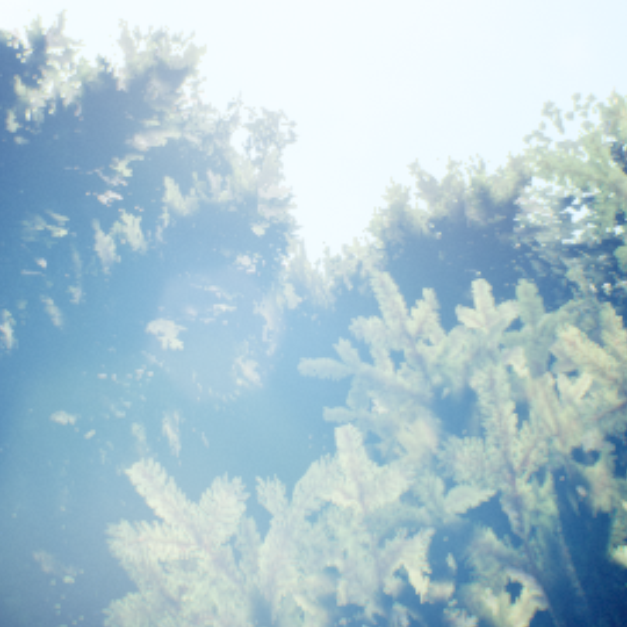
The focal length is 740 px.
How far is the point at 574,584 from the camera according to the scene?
4352 mm

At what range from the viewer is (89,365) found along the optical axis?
18100 millimetres

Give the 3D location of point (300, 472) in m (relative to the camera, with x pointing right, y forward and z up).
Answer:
(-0.32, 14.50, -2.89)

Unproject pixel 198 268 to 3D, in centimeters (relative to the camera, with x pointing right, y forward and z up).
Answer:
(-308, 1929, 127)

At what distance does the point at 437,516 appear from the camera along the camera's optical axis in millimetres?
4084

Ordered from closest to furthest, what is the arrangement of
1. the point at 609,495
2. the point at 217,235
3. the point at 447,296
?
the point at 609,495 → the point at 447,296 → the point at 217,235

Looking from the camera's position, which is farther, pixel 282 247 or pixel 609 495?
pixel 282 247

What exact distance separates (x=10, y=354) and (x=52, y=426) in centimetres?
206

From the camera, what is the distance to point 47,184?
20182 mm

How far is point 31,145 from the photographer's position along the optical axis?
19.0 metres

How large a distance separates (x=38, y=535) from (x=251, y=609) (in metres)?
12.1

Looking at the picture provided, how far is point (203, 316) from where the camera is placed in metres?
18.9

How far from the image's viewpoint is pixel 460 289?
1868 cm

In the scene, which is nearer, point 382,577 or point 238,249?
point 382,577

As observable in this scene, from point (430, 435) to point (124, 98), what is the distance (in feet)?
52.7

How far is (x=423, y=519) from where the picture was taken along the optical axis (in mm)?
4056

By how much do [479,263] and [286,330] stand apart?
4.96 m

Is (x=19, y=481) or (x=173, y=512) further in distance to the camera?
(x=19, y=481)

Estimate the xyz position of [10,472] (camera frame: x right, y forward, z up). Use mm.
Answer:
(-6769, 16455, -3436)

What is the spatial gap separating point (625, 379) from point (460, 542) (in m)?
1.50

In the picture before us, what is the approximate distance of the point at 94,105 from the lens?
20924mm

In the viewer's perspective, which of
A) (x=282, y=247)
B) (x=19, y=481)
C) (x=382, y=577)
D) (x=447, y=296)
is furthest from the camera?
(x=282, y=247)

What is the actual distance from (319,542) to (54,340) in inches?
564
